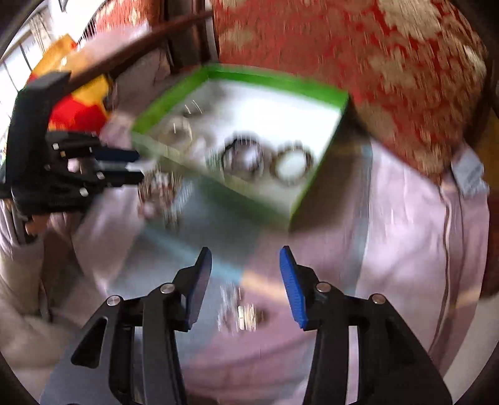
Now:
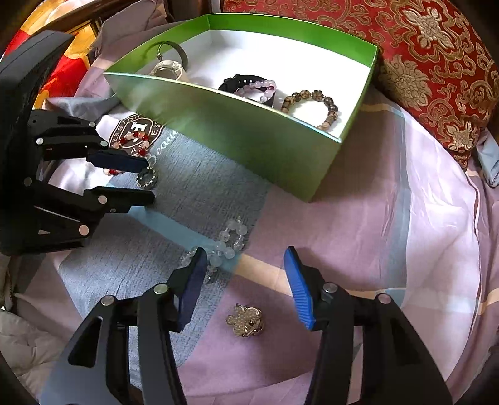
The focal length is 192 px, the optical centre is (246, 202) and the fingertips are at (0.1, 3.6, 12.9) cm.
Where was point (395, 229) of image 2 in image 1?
[352, 253]
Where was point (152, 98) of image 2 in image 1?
[169, 159]
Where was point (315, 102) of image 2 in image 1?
[296, 152]
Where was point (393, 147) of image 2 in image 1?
[356, 186]
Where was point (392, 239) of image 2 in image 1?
[349, 260]
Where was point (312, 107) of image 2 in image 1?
[293, 158]
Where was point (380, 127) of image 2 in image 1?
[347, 169]
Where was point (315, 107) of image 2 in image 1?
[295, 158]
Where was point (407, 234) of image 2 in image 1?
[362, 256]
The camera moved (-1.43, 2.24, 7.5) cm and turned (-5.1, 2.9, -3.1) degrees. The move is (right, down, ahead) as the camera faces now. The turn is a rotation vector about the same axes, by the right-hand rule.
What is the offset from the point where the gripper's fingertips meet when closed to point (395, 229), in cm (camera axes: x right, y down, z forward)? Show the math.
Match in image 1: (352, 253)
Lens distortion: too large to triangulate
Estimated depth ≈ 11.7 cm
Right of the camera ≈ 11.8 cm
Down from the camera ≈ 2.1 cm
From the fingertips = (right, down, depth) − fingertips = (11.8, 2.1, 11.7) − (0.1, 3.6, 12.9) = (11.7, -1.5, -1.2) cm
Would closing now pinch that exact spot? no
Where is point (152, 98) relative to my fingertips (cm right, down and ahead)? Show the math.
Match in image 1: (169, 159)
Lens distortion: too large to triangulate
Estimated depth ≈ 14.0 cm
Right of the camera ≈ -8.5 cm
Down from the camera ≈ -9.5 cm
From the fingertips = (right, down, depth) − fingertips = (-8.5, -9.5, 14.0) − (0.1, 3.6, 12.9) = (-8.6, -13.1, 1.1) cm
Would closing now pinch that exact spot? no
